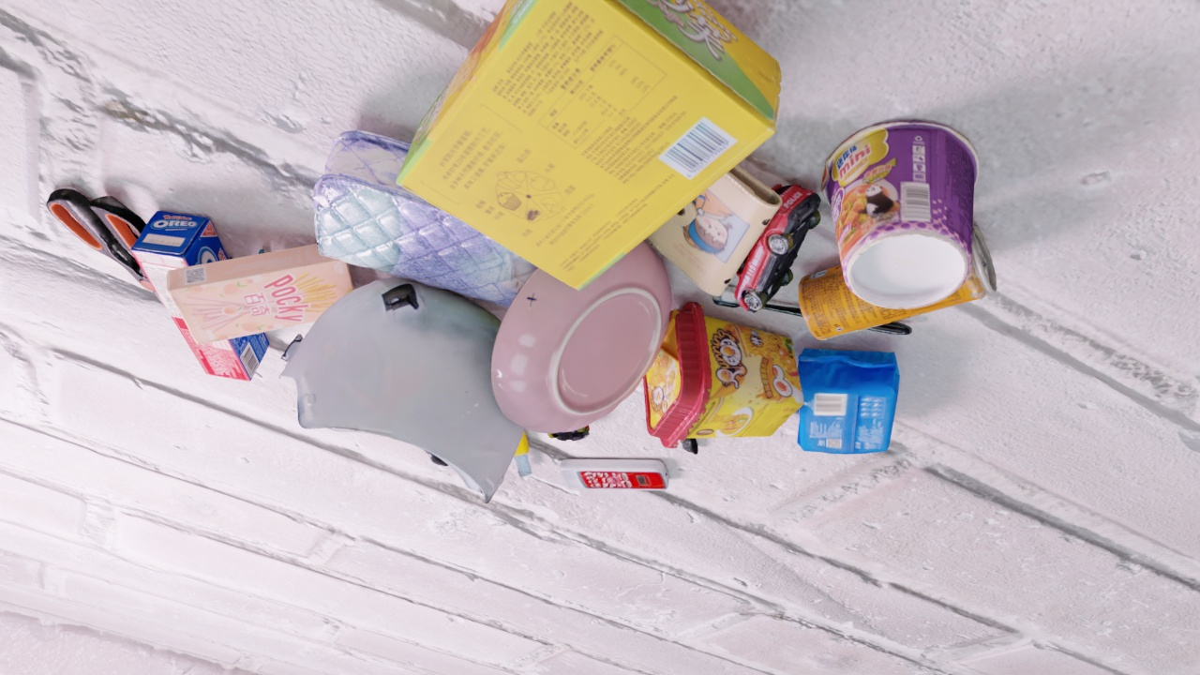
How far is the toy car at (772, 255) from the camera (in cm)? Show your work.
Edge pixels: (803, 187), (750, 311)
True size parallel to the image plane ≈ 10.8 cm
Size in pixels = √((803 − 750)² + (311 − 187)²) = 135 px
Focal length ≈ 860 px
Distance from the camera = focal length × true size / size in pixels = 860 × 10.8 / 135 = 68.8 cm
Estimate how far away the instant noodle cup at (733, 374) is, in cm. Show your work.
Edge pixels: (643, 380), (800, 380)
True size parallel to the image plane ≈ 14.8 cm
Size in pixels = 800 − 643 = 157 px
Distance from the camera = focal length × true size / size in pixels = 860 × 14.8 / 157 = 81.1 cm
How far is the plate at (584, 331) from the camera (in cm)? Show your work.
Edge pixels: (652, 247), (504, 415)
True size parallel to the image plane ≈ 18.9 cm
Size in pixels = √((652 − 504)² + (415 − 247)²) = 224 px
Distance from the camera = focal length × true size / size in pixels = 860 × 18.9 / 224 = 72.6 cm
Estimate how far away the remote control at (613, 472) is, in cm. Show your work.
Edge pixels: (562, 473), (668, 473)
True size parallel to the image plane ≈ 13.3 cm
Size in pixels = 668 − 562 = 106 px
Distance from the camera = focal length × true size / size in pixels = 860 × 13.3 / 106 = 107.9 cm
